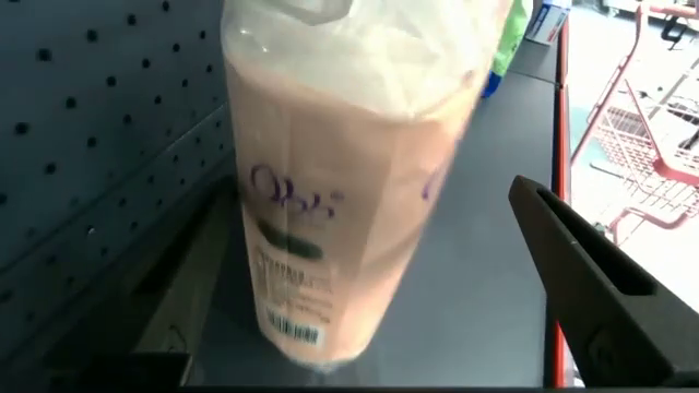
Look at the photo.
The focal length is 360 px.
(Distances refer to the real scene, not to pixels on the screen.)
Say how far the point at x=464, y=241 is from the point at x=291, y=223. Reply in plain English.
The segment joining the point at x=464, y=241 and the point at x=291, y=223 has a length of 8.3 inches.

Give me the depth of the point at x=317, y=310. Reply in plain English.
The point at x=317, y=310 lies at roughly 5.8 inches from the camera.

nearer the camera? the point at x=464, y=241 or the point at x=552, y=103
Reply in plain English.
From the camera's viewpoint, the closer of the point at x=464, y=241 and the point at x=552, y=103 is the point at x=464, y=241.

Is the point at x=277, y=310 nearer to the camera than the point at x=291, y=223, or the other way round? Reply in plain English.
When the point at x=291, y=223 and the point at x=277, y=310 are compared by distance to the camera, the closer is the point at x=291, y=223.

